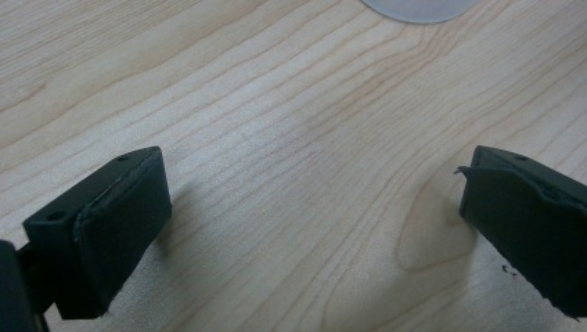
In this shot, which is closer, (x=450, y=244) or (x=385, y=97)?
(x=450, y=244)

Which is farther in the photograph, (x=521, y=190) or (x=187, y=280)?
(x=187, y=280)

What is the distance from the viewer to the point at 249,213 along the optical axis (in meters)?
0.10

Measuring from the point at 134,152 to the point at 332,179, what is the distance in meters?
0.06

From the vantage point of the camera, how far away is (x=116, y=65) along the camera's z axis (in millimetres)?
119

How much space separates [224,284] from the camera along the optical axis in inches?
3.50

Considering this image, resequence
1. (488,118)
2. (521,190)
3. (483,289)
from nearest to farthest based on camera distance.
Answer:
(521,190)
(483,289)
(488,118)

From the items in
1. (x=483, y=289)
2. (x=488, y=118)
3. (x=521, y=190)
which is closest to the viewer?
(x=521, y=190)

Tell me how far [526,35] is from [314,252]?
4.96 inches

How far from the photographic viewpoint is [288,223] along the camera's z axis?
9.6 centimetres

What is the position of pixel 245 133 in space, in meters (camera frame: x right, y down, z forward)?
(-0.017, -0.012, 0.108)

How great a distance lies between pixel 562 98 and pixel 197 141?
137 mm

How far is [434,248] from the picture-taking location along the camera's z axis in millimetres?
92

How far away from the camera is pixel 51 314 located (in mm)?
76

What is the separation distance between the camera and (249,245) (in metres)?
0.09

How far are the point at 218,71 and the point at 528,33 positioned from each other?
129 millimetres

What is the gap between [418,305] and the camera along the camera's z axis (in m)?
0.09

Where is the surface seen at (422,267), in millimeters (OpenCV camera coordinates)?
(39, 31, 90)

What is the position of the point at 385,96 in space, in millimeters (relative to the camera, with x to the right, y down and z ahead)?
(35, -26, 113)

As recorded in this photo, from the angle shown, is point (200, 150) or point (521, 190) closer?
point (521, 190)

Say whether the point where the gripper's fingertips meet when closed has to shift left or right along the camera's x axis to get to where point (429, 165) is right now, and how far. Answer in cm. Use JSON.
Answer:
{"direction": "right", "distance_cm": 3.7}

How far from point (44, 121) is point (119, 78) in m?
0.03

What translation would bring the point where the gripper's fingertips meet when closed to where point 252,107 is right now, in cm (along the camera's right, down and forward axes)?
(-2.5, -2.4, 0.0)

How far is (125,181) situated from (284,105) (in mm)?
62

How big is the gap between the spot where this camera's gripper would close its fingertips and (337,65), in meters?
0.04

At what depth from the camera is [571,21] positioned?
127 millimetres

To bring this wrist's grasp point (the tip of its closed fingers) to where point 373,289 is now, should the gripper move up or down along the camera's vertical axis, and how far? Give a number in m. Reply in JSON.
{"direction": "down", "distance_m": 0.034}
